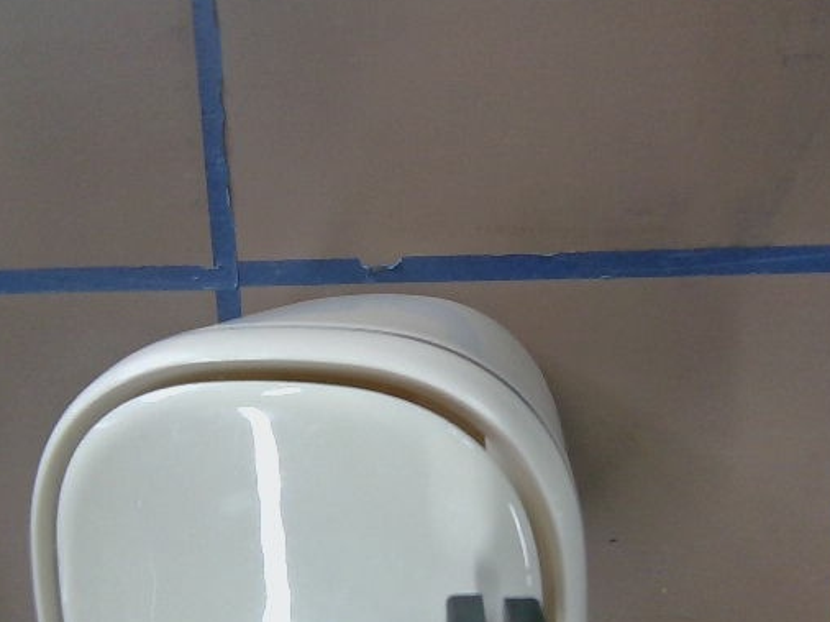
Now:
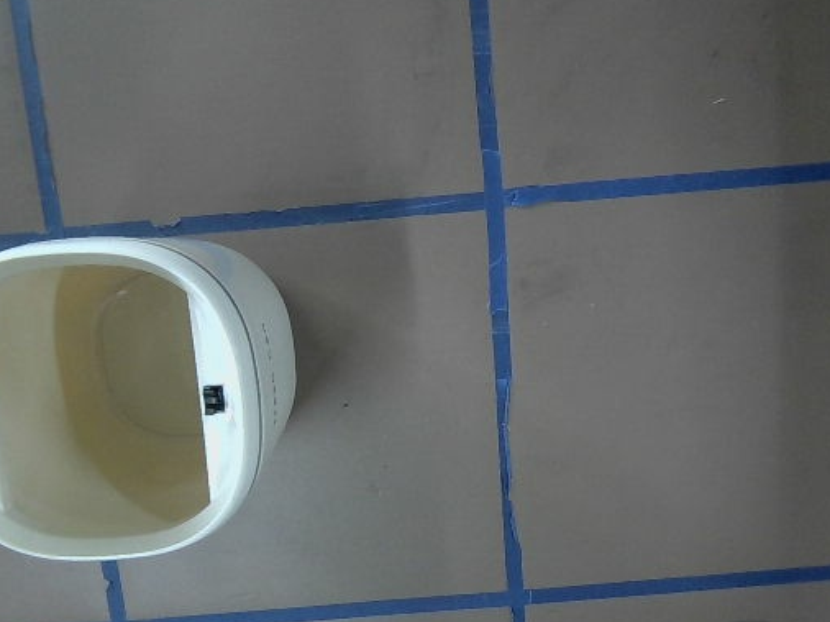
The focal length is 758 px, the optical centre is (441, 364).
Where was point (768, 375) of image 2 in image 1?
out of view
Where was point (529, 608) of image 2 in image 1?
out of view
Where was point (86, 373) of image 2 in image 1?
hidden
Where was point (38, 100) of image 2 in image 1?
[217, 81]
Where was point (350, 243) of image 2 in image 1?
[649, 309]
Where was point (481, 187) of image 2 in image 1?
out of view
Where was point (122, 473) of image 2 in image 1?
out of view
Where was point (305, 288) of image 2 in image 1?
[574, 370]
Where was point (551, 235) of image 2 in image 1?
out of view
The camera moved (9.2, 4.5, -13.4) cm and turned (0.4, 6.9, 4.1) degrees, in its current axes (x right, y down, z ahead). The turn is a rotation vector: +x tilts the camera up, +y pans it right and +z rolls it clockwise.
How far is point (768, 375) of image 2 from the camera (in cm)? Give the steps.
In image 1: out of view, so can't triangulate
Depth ~ 44.1 cm
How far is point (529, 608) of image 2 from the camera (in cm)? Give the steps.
In image 1: out of view, so can't triangulate
Depth ~ 46.8 cm
